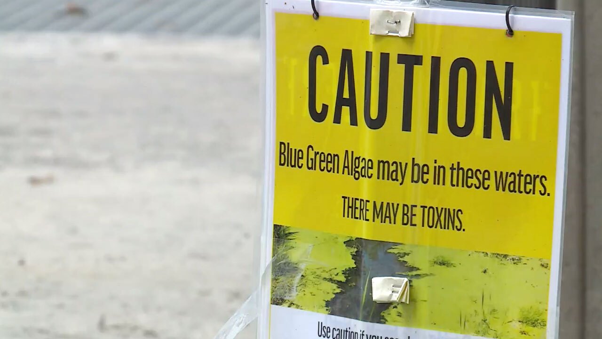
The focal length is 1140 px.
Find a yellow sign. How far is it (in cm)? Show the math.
Pixel: (418, 133)
Edge pixels: (276, 107), (556, 160)
Size in pixels = sqrt((556 - 276)^2 + (160 - 107)^2) = 285 px
Actual size ≈ 20.0 cm
Depth = focal length * actual size / size in pixels = 1140 * 20.0 / 285 = 80.0 cm
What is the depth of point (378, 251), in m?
0.822
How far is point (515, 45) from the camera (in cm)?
77.3
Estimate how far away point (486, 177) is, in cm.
79.0
